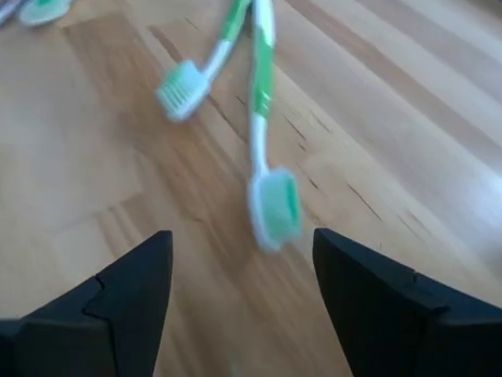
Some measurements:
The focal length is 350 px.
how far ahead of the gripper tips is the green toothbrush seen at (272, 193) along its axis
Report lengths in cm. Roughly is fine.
Around 2 cm
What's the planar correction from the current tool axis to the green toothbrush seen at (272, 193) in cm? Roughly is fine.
1 cm to the right, then 1 cm up
